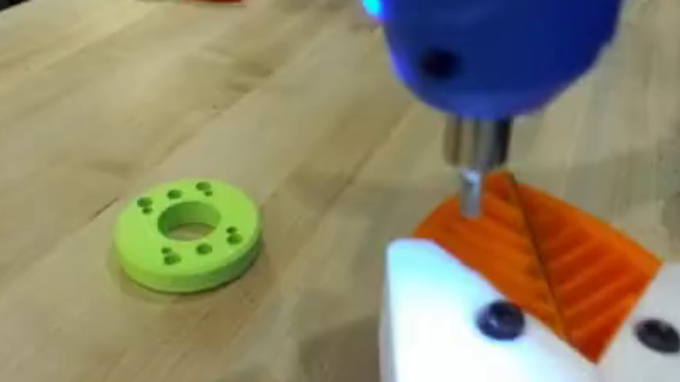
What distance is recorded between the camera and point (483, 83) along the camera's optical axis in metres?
0.089

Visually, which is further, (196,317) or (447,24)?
(196,317)

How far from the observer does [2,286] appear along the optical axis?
369 millimetres

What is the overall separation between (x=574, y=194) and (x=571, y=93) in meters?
0.167

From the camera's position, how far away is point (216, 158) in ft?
1.574

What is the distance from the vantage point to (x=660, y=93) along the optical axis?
608mm

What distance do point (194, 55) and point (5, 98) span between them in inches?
6.68

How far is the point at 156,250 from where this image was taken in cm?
36.9

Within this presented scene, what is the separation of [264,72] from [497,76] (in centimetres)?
52.2

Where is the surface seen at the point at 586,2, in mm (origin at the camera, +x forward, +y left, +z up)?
(81, -33, 25)

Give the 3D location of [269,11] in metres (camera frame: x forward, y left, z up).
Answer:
(0.713, 0.080, 0.207)

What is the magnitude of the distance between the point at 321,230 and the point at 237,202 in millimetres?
59

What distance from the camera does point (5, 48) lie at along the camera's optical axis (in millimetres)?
602

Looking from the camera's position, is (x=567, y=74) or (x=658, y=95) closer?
(x=567, y=74)

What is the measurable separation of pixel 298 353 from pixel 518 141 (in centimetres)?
28.3

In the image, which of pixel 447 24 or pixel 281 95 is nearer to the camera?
pixel 447 24

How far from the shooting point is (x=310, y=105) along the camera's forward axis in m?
0.550

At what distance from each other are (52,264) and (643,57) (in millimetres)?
613

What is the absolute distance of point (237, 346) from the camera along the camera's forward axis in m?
0.343

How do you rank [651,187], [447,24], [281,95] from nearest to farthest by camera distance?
[447,24] → [651,187] → [281,95]

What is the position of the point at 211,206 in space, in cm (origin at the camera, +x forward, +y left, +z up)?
(40.5, 8.3, -1.0)

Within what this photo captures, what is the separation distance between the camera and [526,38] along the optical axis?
83 mm

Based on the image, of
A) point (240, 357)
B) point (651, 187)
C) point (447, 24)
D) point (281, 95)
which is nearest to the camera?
point (447, 24)
